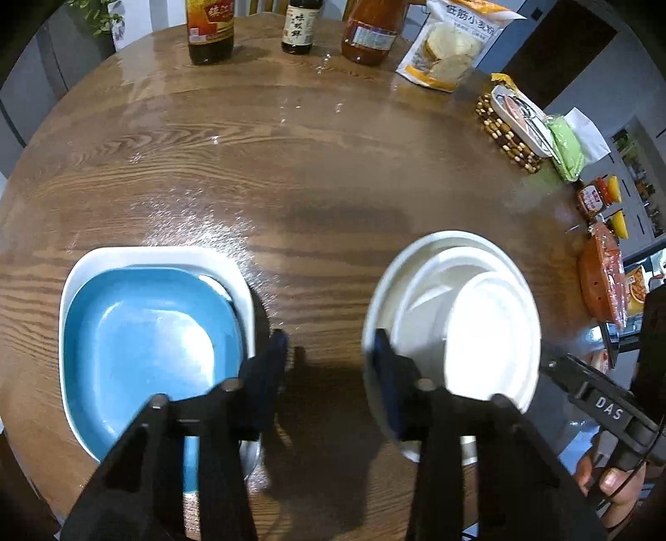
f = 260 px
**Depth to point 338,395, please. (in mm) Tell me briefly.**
The depth at point 338,395 is 154 mm.

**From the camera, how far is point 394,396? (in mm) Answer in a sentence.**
From the look of it, point 394,396 is 73 mm from the camera.

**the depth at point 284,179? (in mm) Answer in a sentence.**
Seen from the camera, point 284,179 lies at a depth of 190 mm.

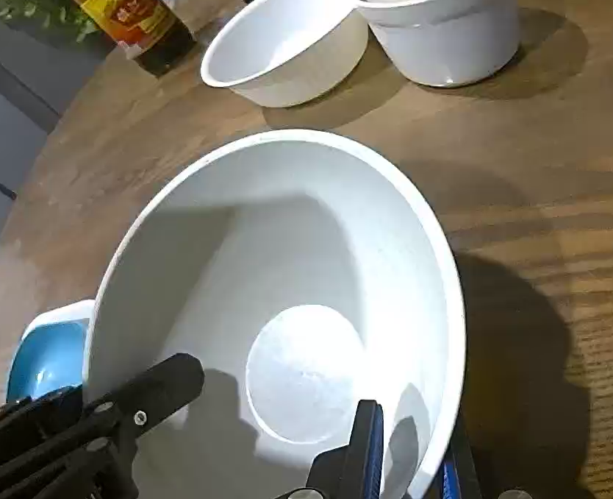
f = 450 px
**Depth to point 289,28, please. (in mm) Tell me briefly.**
The depth at point 289,28 is 301 mm.

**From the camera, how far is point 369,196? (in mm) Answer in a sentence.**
From the look of it, point 369,196 is 137 mm from the camera.

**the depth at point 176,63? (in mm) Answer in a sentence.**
Seen from the camera, point 176,63 lies at a depth of 440 mm.

